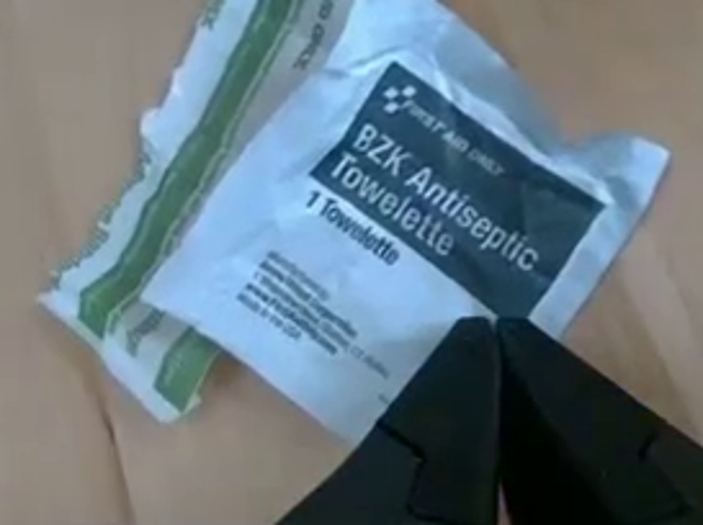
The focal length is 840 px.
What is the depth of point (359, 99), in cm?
10.6
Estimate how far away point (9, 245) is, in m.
0.124
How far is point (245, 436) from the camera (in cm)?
10.7
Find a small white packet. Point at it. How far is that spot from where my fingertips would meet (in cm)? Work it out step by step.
Where the fingertips would meet: pixel (506, 349), depth ≈ 10.9 cm
Small white packet: pixel (405, 214), depth ≈ 10.4 cm
Forward = object depth - fingertip depth = 10.4 - 10.9 = -0.5 cm
Right of the fingertips ≈ -1.3 cm
Down from the fingertips ≈ -1.8 cm
Distance = sqrt(forward^2 + right^2 + down^2) = sqrt((-0.5)^2 + (-1.3)^2 + (-1.8)^2) = 2.3 cm
